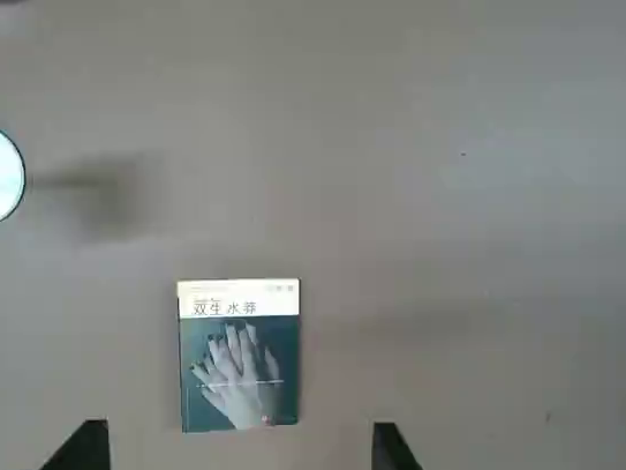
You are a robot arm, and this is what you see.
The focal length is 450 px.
> will need to grip the book seen at <238, 323>, how wide is it
In cm, please. Number only.
16.4
